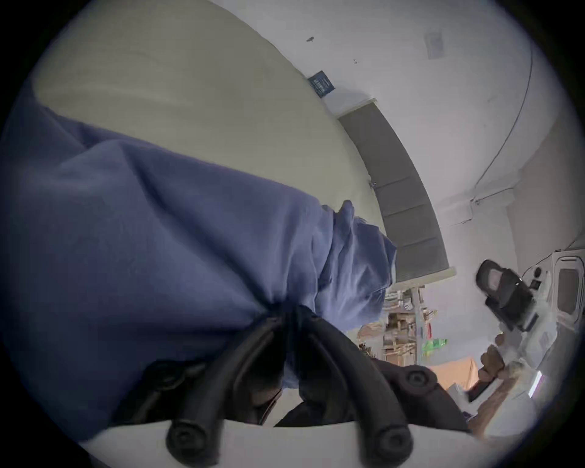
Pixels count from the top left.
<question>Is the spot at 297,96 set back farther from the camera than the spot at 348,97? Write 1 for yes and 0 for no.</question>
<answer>0</answer>
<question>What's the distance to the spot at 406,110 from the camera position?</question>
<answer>99.9 centimeters</answer>
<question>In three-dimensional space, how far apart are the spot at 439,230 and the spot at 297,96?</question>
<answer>82.2 centimeters</answer>
